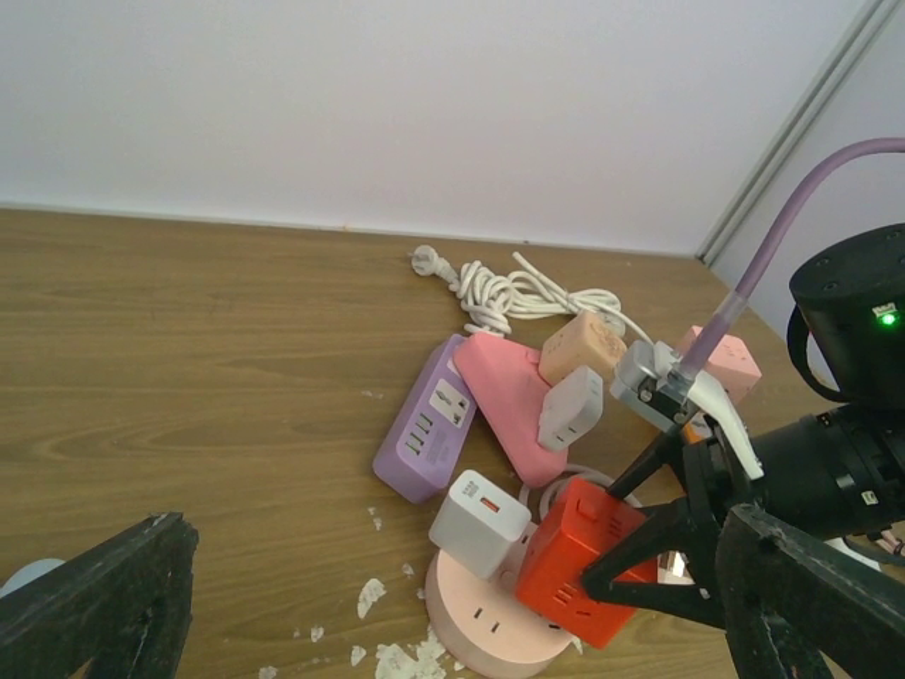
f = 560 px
[request] Is a small rightward camera yaw a good way to centre the red adapter?
(A) no
(B) yes
[reply] (B) yes
[request] If I put my fingers on the right side of the peach cube at (583, 344), from the camera's view, are they between the peach cube at (583, 344) and the purple strip at (424, 425)?
(A) no
(B) yes
[reply] (A) no
[request] If a pointer landed on the peach cube at (583, 344) when it was meant for the purple strip at (424, 425), which direction would correct it, left or right?
(A) right
(B) left
[reply] (B) left
[request] Is the claim 'the red adapter is not on the left side of the photo' correct?
(A) yes
(B) no
[reply] (A) yes
[request] If this image loads line by line from the top down, which of the peach cube at (583, 344) or the red adapter appears on screen first?
(A) the peach cube
(B) the red adapter
[reply] (A) the peach cube
[request] A robot ignoring depth compares the image sizes of the peach cube at (583, 344) and the red adapter. Would it overestimate or underestimate the true size of the red adapter relative to the peach cube at (583, 344)?
(A) overestimate
(B) underestimate
[reply] (A) overestimate
